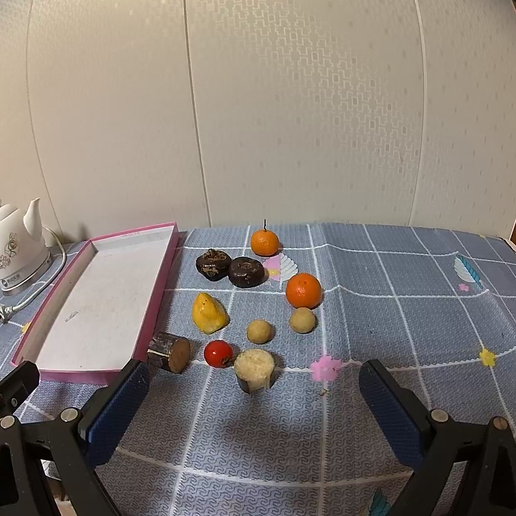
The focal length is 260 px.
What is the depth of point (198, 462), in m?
0.154
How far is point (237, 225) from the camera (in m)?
0.466
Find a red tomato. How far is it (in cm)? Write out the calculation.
Location: (218, 353)
Edge pixels: (204, 354), (233, 354)
Size in the image = 233 - 204 = 29 px
Physical size ~ 2.6 cm
Depth = focal length * physical size / size in the image = 260 * 2.6 / 29 = 23.3 cm
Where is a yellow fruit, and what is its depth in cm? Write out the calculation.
Location: (209, 316)
Edge pixels: (194, 300), (221, 327)
Size in the image = sqrt((221 - 194)**2 + (327 - 300)**2) = 38 px
Physical size ~ 4.0 cm
Depth = focal length * physical size / size in the image = 260 * 4.0 / 38 = 27.4 cm
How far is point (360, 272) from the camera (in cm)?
32.6
